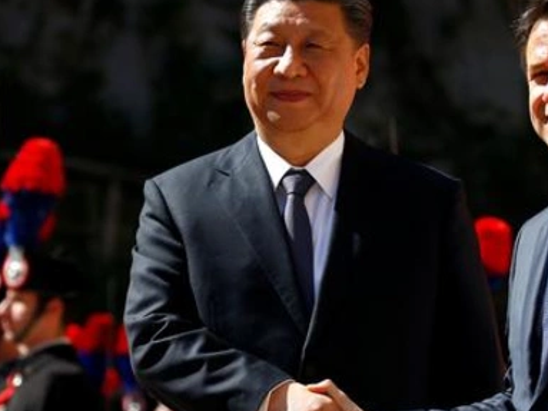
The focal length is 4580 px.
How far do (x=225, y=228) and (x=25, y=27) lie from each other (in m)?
22.1

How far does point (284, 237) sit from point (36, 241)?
23.7 feet

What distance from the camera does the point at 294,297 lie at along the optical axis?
24.3 feet

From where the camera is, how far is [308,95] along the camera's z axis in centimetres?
757

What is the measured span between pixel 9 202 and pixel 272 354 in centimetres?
764

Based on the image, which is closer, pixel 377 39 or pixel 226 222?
pixel 226 222

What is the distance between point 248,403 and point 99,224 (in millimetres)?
22667

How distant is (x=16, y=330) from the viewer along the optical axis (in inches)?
575

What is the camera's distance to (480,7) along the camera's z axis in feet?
96.5

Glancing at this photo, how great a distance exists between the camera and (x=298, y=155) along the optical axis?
7.68m

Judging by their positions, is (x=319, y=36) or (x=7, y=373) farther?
(x=7, y=373)

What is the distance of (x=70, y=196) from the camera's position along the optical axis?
2960 centimetres

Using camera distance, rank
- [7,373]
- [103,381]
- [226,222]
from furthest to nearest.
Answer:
[103,381] → [7,373] → [226,222]

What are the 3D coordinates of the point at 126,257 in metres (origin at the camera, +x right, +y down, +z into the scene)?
(-0.96, 0.34, 29.81)

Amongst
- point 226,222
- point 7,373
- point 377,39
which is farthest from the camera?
point 377,39

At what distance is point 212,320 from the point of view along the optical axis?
743 centimetres

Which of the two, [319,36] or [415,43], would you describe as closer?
[319,36]

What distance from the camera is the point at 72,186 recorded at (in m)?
29.6

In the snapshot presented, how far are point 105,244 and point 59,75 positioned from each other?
3.70 feet

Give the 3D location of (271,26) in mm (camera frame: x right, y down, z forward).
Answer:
(-5, -297, 7622)

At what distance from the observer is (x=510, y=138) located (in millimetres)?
28647

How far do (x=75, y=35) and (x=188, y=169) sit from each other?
863 inches

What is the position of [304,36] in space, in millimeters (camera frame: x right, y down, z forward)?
(50, -279, 7574)
